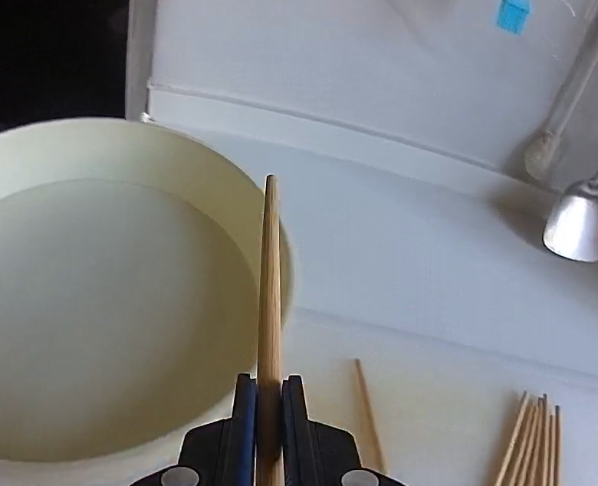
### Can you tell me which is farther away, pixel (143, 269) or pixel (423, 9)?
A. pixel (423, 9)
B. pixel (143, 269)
A

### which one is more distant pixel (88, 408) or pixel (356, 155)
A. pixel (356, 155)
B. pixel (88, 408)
A

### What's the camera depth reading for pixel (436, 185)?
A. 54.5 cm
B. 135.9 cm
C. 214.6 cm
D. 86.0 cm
A

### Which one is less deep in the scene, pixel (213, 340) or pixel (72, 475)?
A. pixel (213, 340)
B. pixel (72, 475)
B

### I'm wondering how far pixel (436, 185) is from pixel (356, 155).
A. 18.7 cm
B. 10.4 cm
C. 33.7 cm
B

